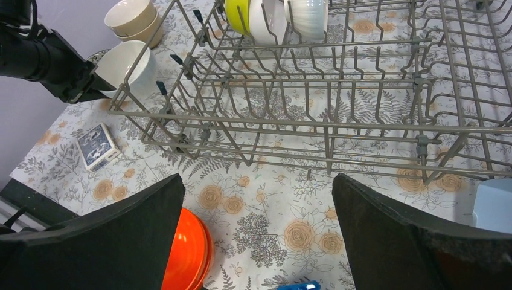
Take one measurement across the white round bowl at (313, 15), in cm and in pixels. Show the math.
True size ≈ 5.3 cm
Opposite edges: (293, 19), (326, 19)
Size in the image = 326 - 293 = 33 px
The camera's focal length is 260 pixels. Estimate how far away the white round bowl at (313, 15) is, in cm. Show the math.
Distance from the camera = focal length * true size / size in the image = 260 * 5.3 / 33 = 41.8 cm
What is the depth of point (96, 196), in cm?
46.5
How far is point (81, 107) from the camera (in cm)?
60.2
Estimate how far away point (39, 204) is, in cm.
49.2
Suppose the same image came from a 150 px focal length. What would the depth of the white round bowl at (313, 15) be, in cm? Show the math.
Distance from the camera = focal length * true size / size in the image = 150 * 5.3 / 33 = 24.1 cm
